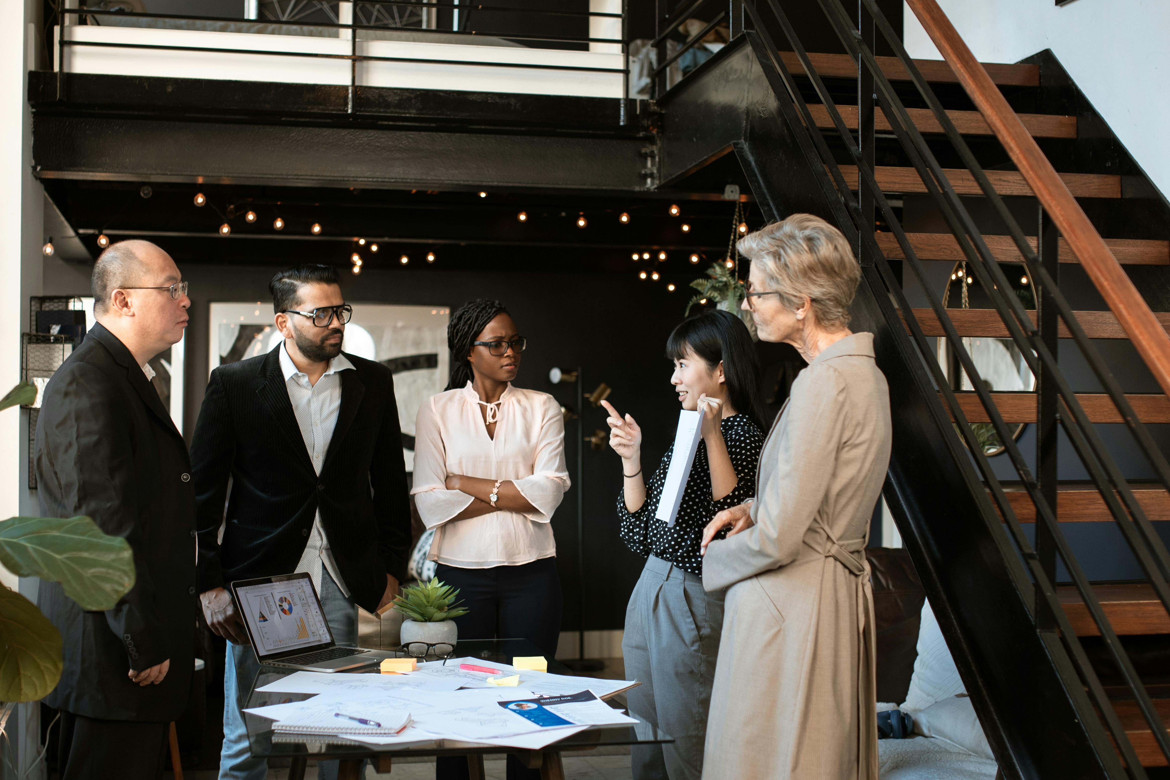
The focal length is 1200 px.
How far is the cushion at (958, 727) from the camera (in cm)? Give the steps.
Opposite edges: (961, 695), (988, 759)
Actual size ≈ 23.7 cm
Size in the image = √((988 - 961)² + (759 - 695)²) = 69 px
Distance from the camera = focal length × actual size / size in the image = 1200 × 23.7 / 69 = 412.2 cm
